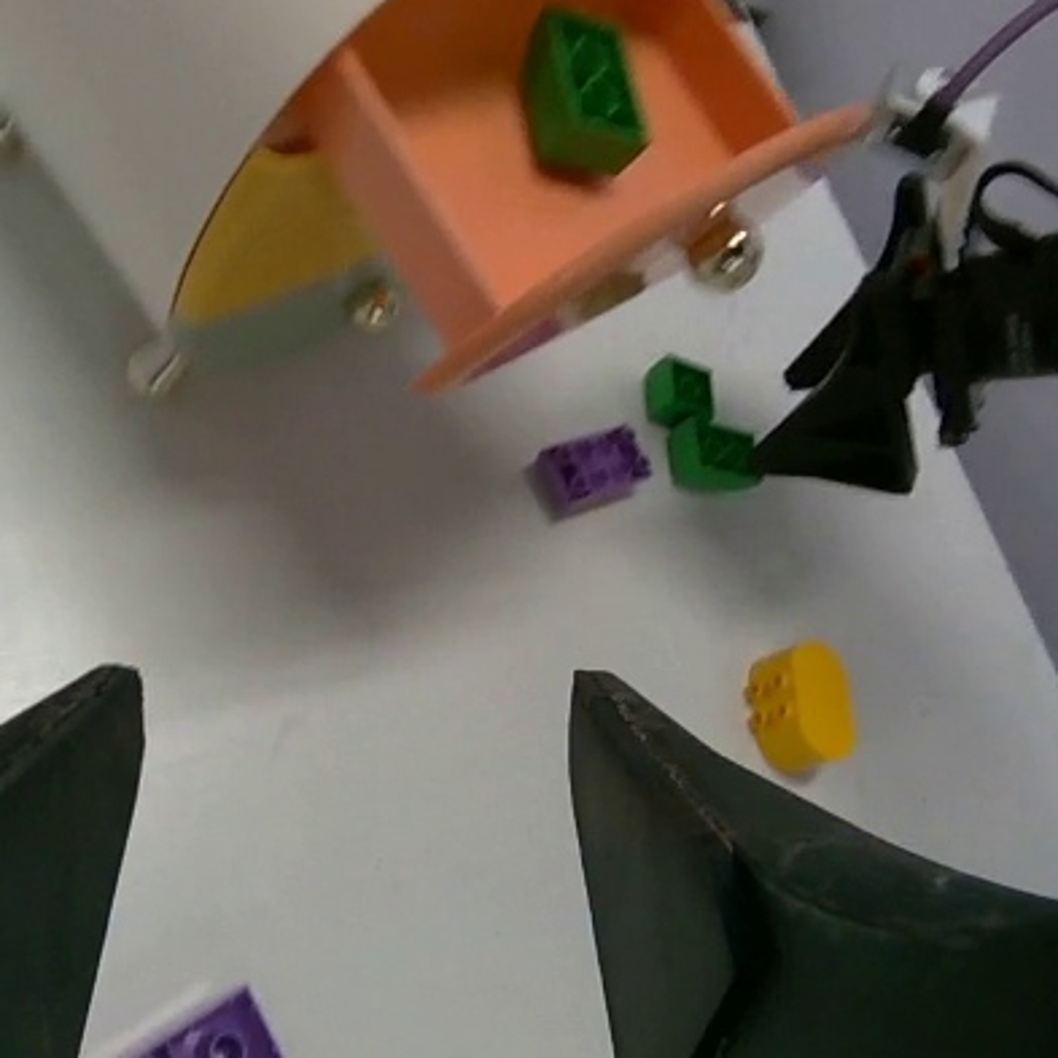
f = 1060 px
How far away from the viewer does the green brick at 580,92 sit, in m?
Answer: Approximately 0.342 metres.
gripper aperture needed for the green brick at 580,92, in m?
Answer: Approximately 0.038 metres.
